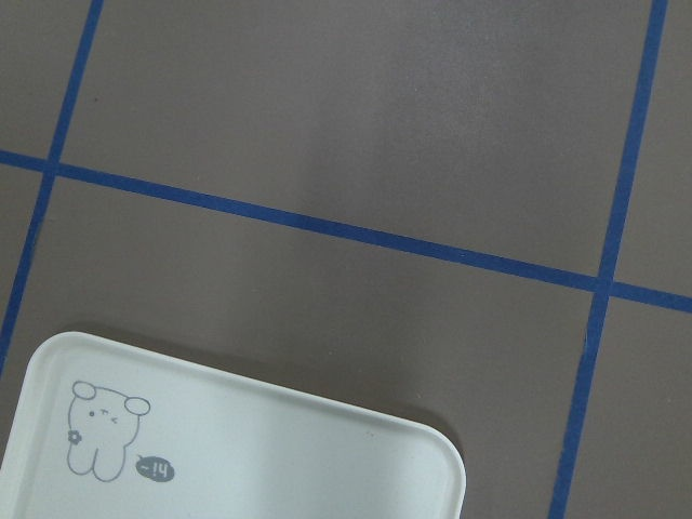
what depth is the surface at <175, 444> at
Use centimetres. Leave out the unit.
34.9
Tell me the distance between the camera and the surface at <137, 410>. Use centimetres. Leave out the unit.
35.4
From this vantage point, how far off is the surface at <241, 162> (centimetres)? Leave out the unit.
36.2
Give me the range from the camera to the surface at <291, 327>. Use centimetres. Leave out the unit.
35.0
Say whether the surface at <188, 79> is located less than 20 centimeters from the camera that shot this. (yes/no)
no
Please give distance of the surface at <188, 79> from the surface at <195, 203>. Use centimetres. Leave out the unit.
9.4
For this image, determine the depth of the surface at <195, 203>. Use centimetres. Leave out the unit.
36.3
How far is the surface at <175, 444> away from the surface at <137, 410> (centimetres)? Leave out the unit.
3.7
